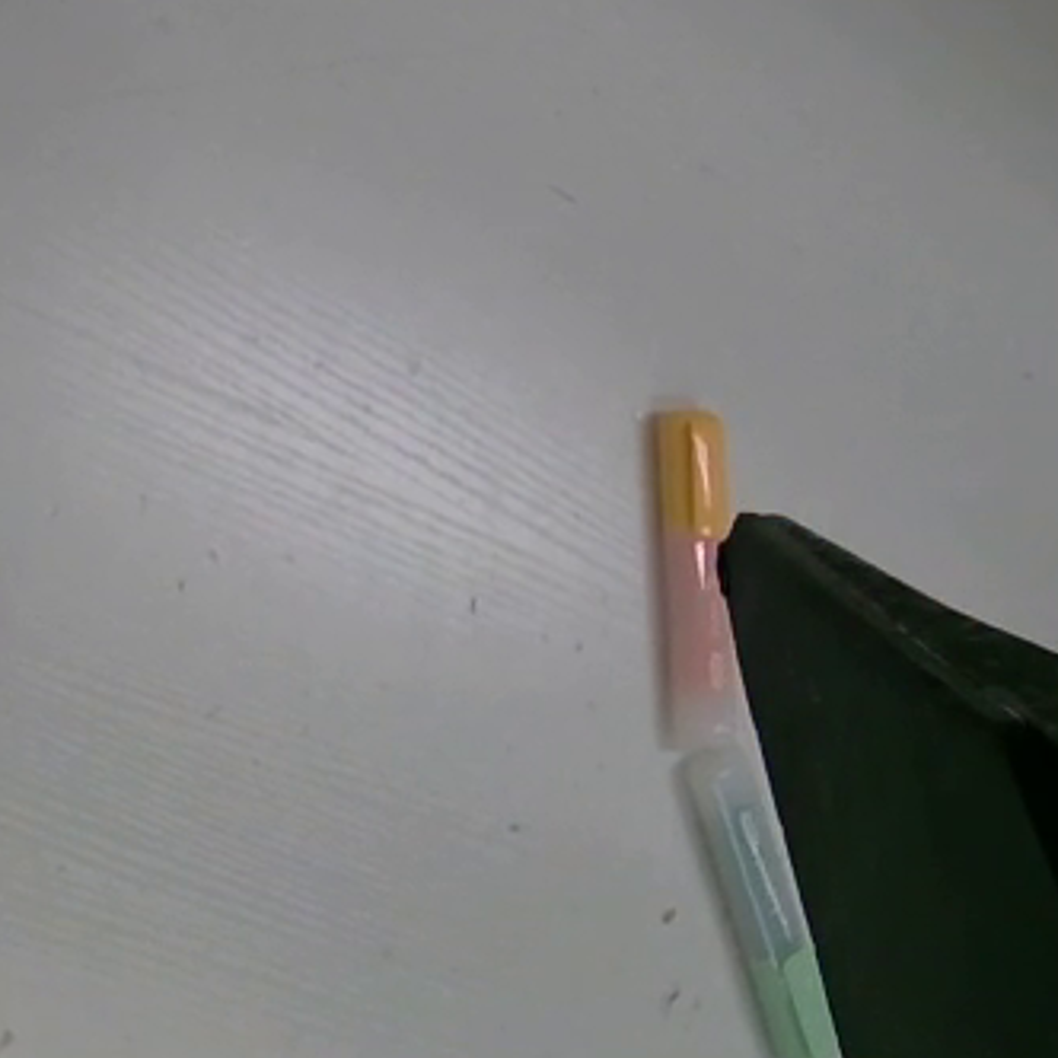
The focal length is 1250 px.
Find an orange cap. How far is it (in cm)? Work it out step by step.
Location: (693, 473)
Endpoints: (688, 413), (699, 537)
Span in pixels = sqrt((699 - 688)^2 + (537 - 413)^2) = 124 px
Real span: about 4.3 cm
Distance from the camera = focal length * real span / span in pixels = 1250 * 4.3 / 124 = 43.3 cm
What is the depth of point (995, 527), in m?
0.52
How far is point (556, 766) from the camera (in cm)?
41.0
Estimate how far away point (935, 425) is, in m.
0.51
